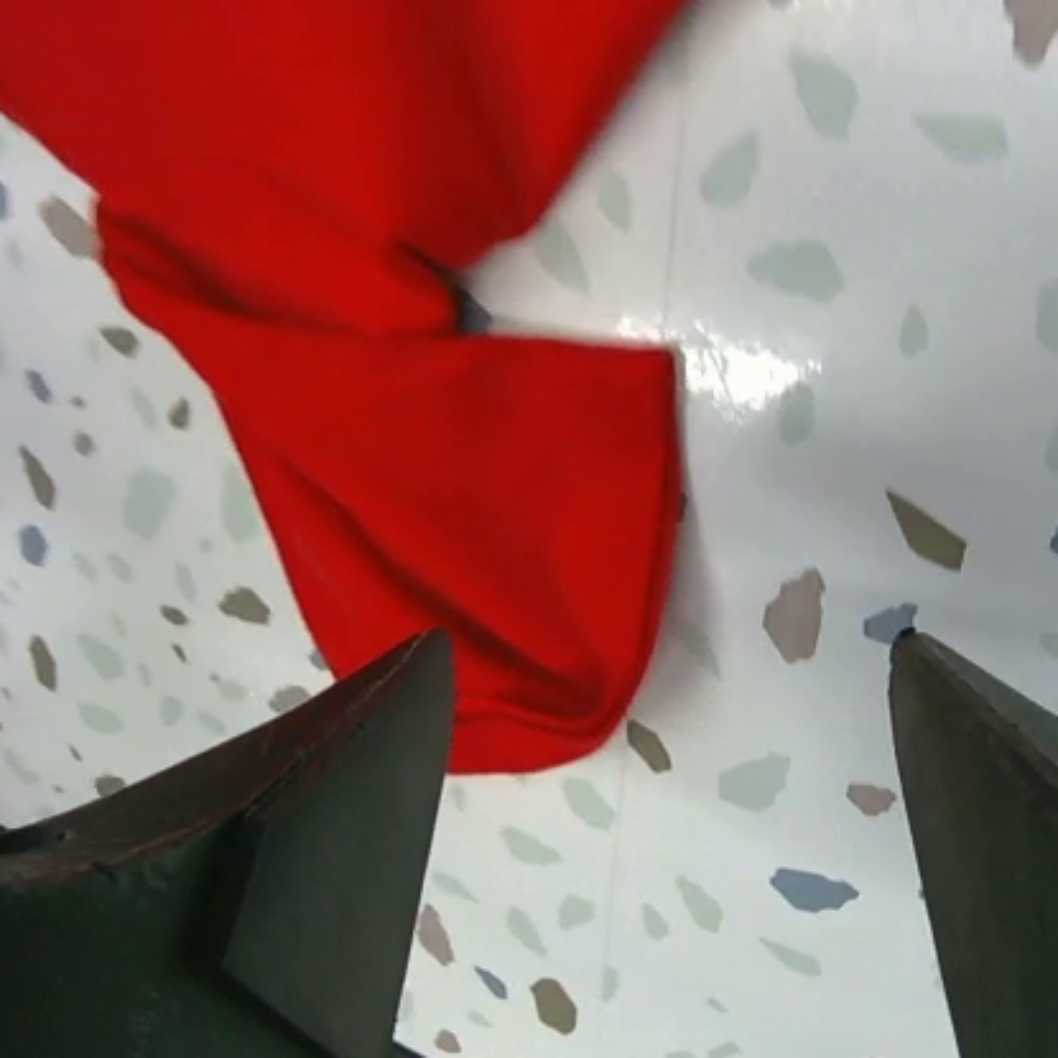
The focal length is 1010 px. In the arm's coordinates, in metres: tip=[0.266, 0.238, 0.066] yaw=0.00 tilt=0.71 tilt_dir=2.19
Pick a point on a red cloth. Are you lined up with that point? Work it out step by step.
Red cloth: pixel (304, 100)
Where the gripper would land if lowered straight down: (794, 553)
Offset right in the picture ≈ -0.088 m
Offset up in the picture ≈ 0.083 m
Picture right, in the arm's axes = (cos(yaw), sin(yaw)) = (cos(0.00), sin(0.00)) = (1.000, 0.000)
Picture up, in the arm's axes = (-sin(yaw), cos(yaw)) = (0.000, 1.000)
Move = offset right × picture right + offset up × picture up = -0.088 × (1.000, 0.000) + 0.083 × (0.000, 1.000) = (-0.088, 0.083) m
New position = tip + move = (0.266, 0.238) + (-0.088, 0.083) = (0.178, 0.321) m
Length of the move = √((-0.088)² + 0.083²) = 0.121 m
Lined up (within 0.02 m)? 0.121 ≥ 0.02, so no
